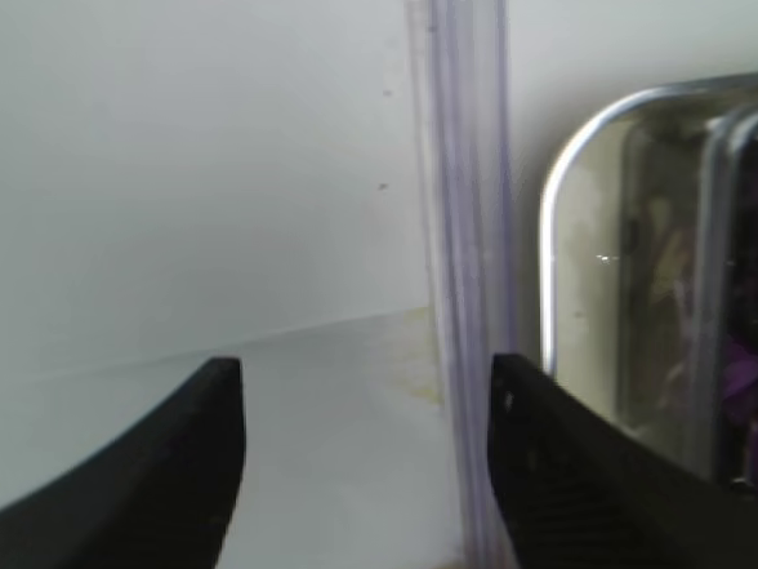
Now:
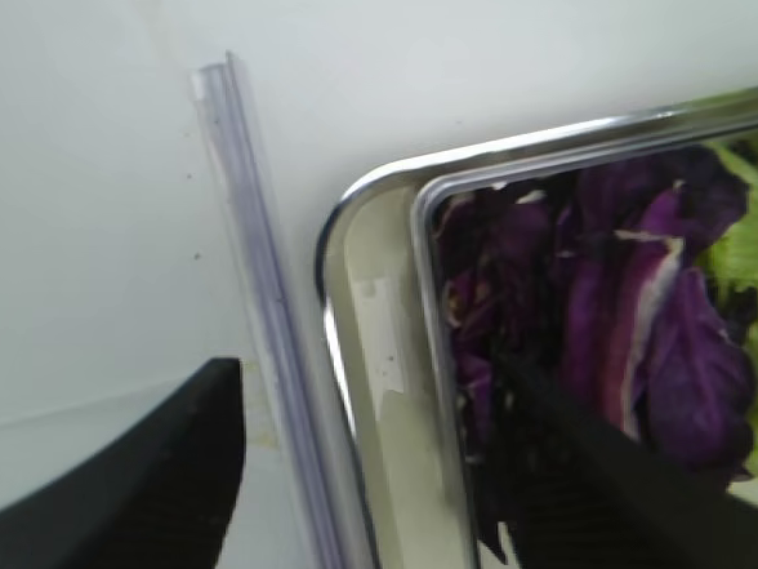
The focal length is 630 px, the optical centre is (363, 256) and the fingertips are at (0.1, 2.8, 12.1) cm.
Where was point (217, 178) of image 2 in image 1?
[419, 98]
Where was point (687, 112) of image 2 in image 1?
out of view
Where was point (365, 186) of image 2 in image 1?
[624, 110]
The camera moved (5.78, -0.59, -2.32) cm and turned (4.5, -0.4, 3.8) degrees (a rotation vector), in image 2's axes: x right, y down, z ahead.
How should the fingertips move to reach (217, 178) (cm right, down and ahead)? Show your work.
Same point in image 1: (419, 98)
Lens distortion: small
With the camera's turn undone = (419, 98) rotated by (-4.5, 0.4, -3.8) degrees = (414, 146)
Disparity in x = 414 - 217 = 197 px
Pixels from centre = 414 - 363 = 51 px
Depth = (focal length * move right - pixels from centre * move ahead) / disparity = (630 * 5.78 - 51 * (-2.32)) / 197 = (3641.4 - (-118.32)) / 197 = 3759.72 / 197 = 19.1 cm
Right of the camera = (x - centre x) * depth / focal length = (217 - 363) * 19.1 / 630 = -4.4 cm
Down from the camera = (y - centre y) * depth / focal length = (178 - 256) * 19.1 / 630 = -2.4 cm
From the fingertips = (right, down, depth) - fingertips = (-4.4, -2.4, 19.1) - (0.1, 2.8, 12.1) = (-4.5, -5.2, 7.0) cm
Would closing now pinch that exact spot? no
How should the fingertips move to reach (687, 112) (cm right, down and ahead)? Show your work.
Same point in image 1: out of view, so can't triangulate
Depth by eye ≈ 18.1 cm
Right of the camera = (x - centre x) * depth / focal length = (687 - 363) * 18.1 / 630 = 9.3 cm
Down from the camera = (y - centre y) * depth / focal length = (112 - 256) * 18.1 / 630 = -4.1 cm
From the fingertips = (right, down, depth) - fingertips = (9.3, -4.1, 18.1) - (0.1, 2.8, 12.1) = (9.2, -6.9, 6.0) cm
Would closing now pinch that exact spot? no
